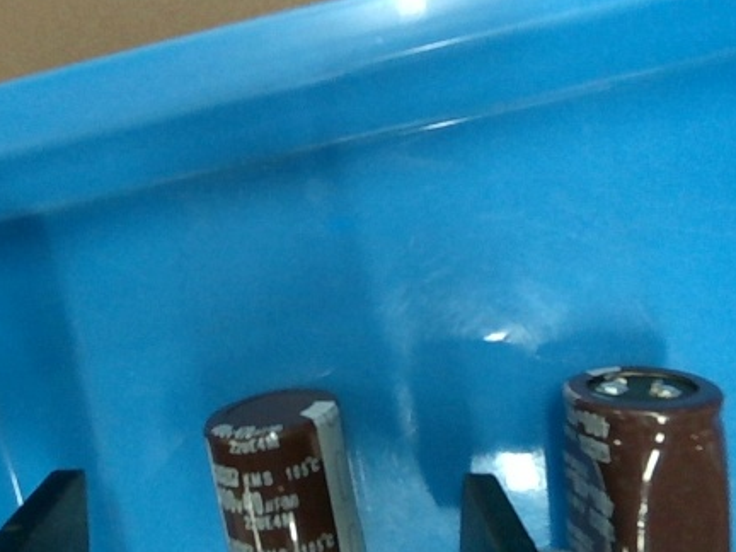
[request] how far is the capacitor at pixel (285,518) off the gripper centerline, left or right?
[reply] Right by 0.5 cm.
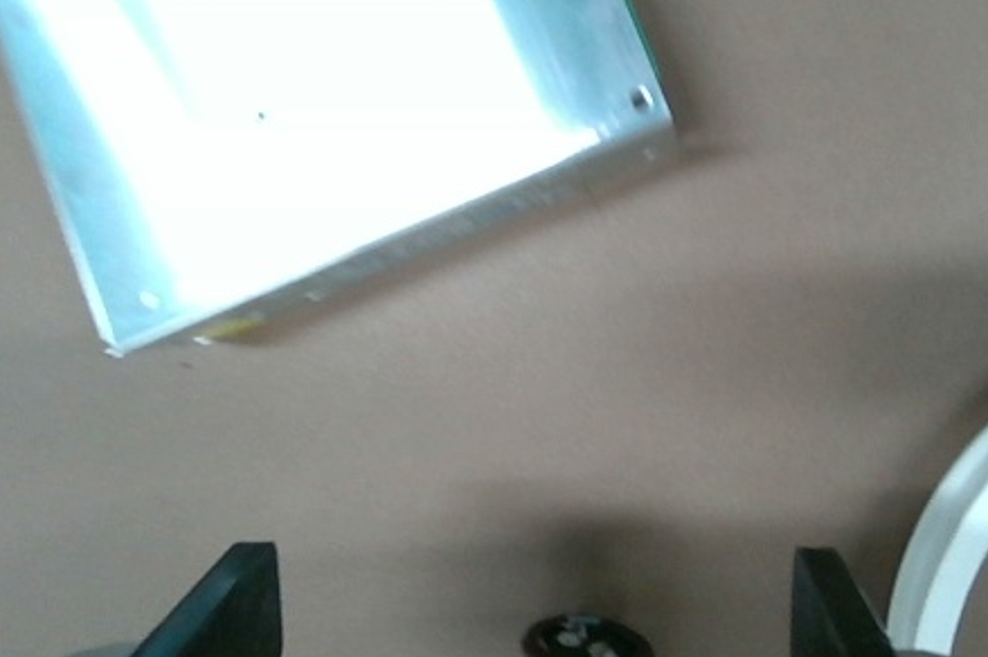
[request] how far is the metal plate at pixel (313,52) off the gripper centerline, left or right?
Options: left by 4.7 cm | right by 4.7 cm
[reply] left by 4.7 cm
